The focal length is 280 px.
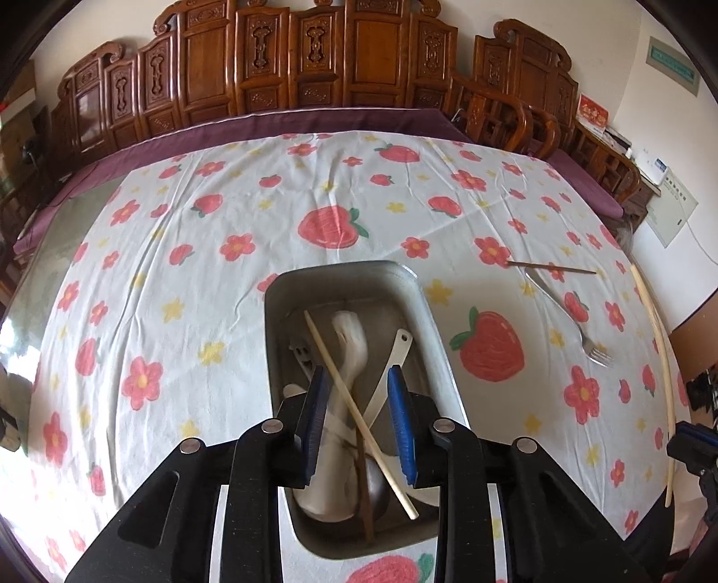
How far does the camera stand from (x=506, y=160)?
0.515m

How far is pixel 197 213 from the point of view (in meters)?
0.332

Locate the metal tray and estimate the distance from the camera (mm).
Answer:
(431, 323), 200 mm

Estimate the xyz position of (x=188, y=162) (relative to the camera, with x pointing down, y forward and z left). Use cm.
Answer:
(-28.8, 42.2, 34.2)

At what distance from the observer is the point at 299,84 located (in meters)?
0.834

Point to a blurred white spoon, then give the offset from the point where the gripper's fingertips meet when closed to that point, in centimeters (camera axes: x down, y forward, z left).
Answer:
(350, 341), offset (-0.4, 10.5, 0.6)

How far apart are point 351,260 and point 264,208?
0.149 metres

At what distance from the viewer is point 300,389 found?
0.195 metres

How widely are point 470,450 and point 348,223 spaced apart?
30.5cm

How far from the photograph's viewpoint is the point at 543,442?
0.648ft

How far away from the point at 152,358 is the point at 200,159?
414mm

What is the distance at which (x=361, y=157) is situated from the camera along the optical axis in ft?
1.425

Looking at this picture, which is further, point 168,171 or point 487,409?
point 168,171

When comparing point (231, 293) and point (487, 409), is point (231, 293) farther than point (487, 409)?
Yes

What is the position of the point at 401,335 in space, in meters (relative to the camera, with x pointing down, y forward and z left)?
(0.026, 0.239, -0.038)

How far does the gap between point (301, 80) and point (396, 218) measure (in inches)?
37.84

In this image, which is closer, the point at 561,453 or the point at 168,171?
the point at 561,453

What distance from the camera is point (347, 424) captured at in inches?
7.27

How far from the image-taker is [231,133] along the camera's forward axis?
736 millimetres
